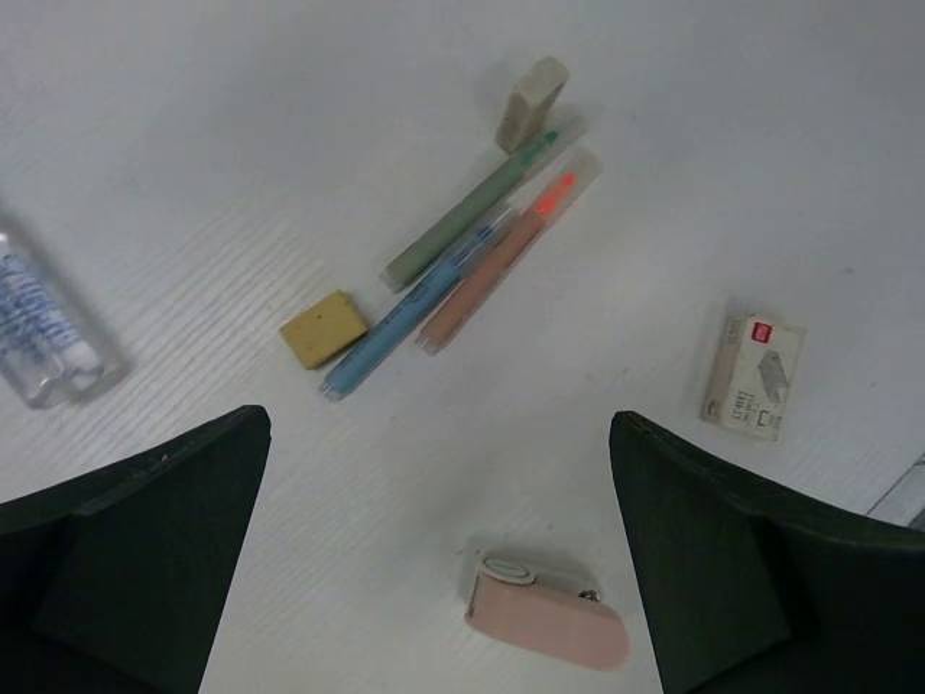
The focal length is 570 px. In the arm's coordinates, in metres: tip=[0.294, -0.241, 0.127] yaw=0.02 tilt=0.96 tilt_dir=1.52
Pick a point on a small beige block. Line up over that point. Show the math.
Small beige block: at (333, 324)
Spot straight below the gripper: (420, 410)
Offset right in the picture ≈ -0.039 m
Offset up in the picture ≈ 0.037 m
Picture right, in the arm's axes = (cos(yaw), sin(yaw)) = (cos(0.02), sin(0.02)) = (1.000, 0.020)
Picture up, in the arm's axes = (-sin(yaw), cos(yaw)) = (-0.020, 1.000)
Move = offset right × picture right + offset up × picture up = -0.039 × (1.000, 0.020) + 0.037 × (-0.020, 1.000) = (-0.040, 0.036) m
Goal = tip + move = (0.294, -0.241) + (-0.040, 0.036) = (0.254, -0.205) m
Distance to move = √((-0.040)² + 0.036²) = 0.054 m
Lined up before moving (within 0.02 m)? 0.054 ≥ 0.02, so no
